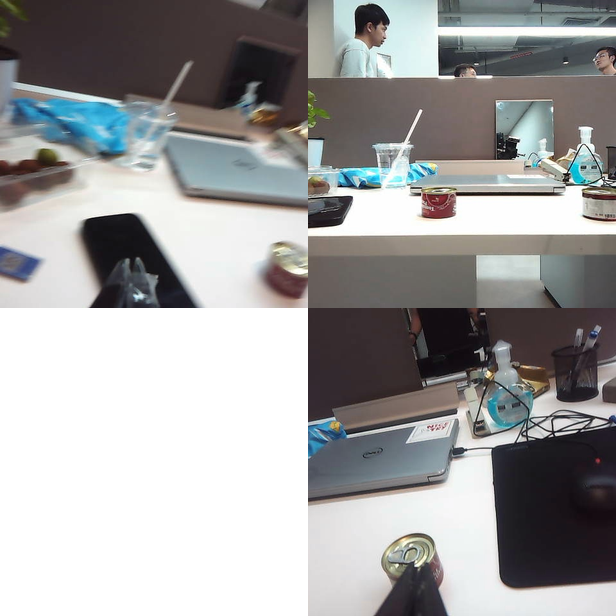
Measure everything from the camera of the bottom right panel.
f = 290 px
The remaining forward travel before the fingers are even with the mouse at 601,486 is 7.4 in.
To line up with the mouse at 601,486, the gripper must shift right.
